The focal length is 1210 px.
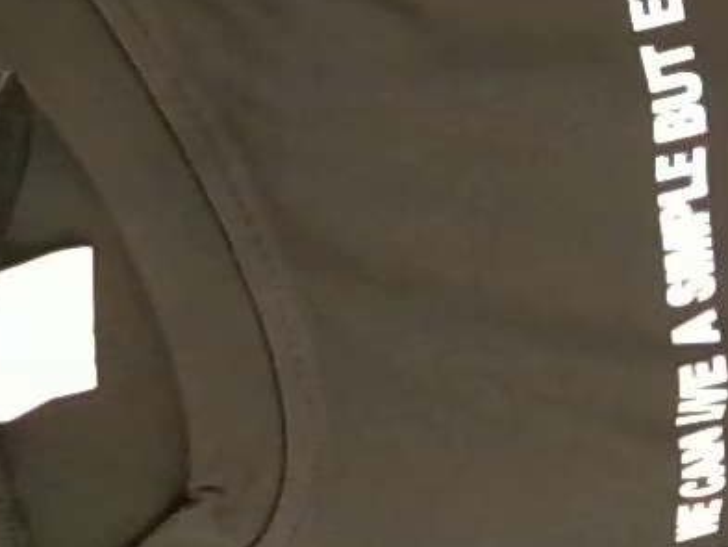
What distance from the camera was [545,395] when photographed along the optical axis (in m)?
0.21

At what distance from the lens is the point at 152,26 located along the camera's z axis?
17.1 centimetres

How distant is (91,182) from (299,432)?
5.6 cm

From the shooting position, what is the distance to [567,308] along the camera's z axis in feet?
0.66

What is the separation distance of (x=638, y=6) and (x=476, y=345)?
61 mm

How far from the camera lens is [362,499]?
21.8 centimetres

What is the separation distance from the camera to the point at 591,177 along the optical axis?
191 mm

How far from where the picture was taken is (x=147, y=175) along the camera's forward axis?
180mm

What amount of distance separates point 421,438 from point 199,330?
44 millimetres

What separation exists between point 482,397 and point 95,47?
8.7 centimetres

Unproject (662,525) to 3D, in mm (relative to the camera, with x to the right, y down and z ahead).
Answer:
(56, 47, 230)

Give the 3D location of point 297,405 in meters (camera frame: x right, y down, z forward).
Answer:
(-0.011, 0.021, 0.203)

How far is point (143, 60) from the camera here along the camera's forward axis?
0.566 feet

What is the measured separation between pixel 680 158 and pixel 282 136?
0.209 ft

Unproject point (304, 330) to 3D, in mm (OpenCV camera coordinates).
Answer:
(-10, 9, 196)

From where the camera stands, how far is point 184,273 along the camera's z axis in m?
0.19

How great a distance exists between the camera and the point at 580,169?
0.623 ft

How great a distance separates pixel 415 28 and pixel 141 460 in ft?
0.29
